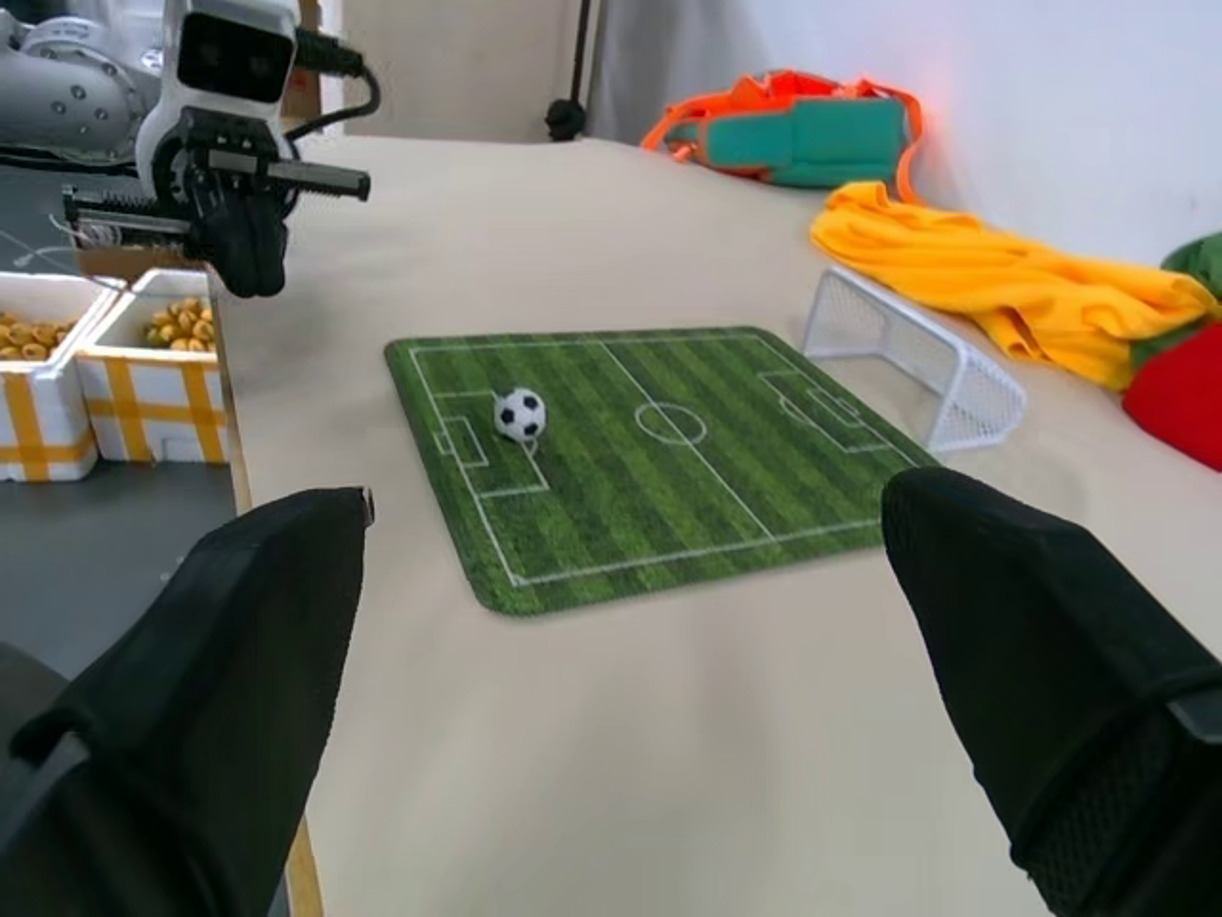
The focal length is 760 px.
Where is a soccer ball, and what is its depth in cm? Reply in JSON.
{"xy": [520, 419], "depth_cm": 32.6}
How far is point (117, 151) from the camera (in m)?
0.390
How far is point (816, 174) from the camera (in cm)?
86.4
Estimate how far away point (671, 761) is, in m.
0.207
